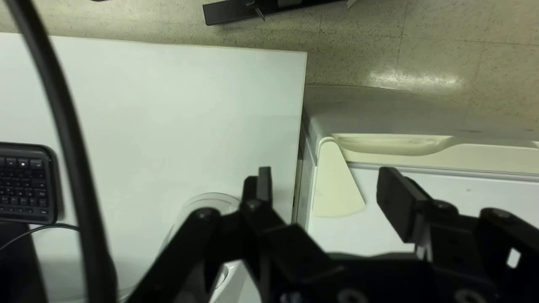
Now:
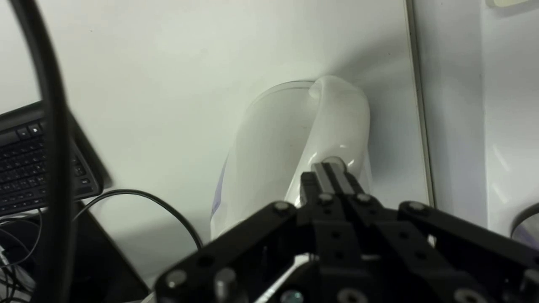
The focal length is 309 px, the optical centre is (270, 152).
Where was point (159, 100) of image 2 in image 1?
[132, 175]
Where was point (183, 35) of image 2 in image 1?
[167, 144]
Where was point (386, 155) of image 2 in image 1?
hidden
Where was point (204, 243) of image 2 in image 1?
[120, 283]
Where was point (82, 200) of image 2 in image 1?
[30, 225]
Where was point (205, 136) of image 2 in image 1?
[155, 207]
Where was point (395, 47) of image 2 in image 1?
[289, 195]
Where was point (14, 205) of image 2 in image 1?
out of view
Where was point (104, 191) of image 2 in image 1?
[56, 222]
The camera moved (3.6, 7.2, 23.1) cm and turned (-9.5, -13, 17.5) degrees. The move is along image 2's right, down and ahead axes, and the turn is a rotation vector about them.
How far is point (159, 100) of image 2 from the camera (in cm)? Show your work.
Match in image 1: (132, 175)
Lens distortion: small
With the camera's turn undone = (132, 175) rotated by (9.5, 13, -17.5) degrees = (214, 152)
Parallax in x = 214 - 159 = 55 px
Pixels from centre = 214 - 270 = -56 px
Depth = (focal length × move right - pixels from centre × move ahead) / parallax = (309 × 3.6 - (-56) × 23.1) / 55 = (1112.4 - (-1293.6)) / 55 = 2406 / 55 = 43.7 cm
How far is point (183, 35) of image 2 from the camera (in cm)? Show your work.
Match in image 1: (167, 144)
Lens distortion: small
With the camera's turn undone = (167, 144) rotated by (9.5, 13, -17.5) degrees = (234, 114)
Parallax in y = 114 - 35 = 79 px
Pixels from centre = 114 - 152 = -38 px
Depth = (focal length × move down - pixels from centre × move ahead) / parallax = (309 × 7.2 - (-38) × 23.1) / 79 = (2224.8 - (-877.8)) / 79 = 3102.6 / 79 = 39.3 cm
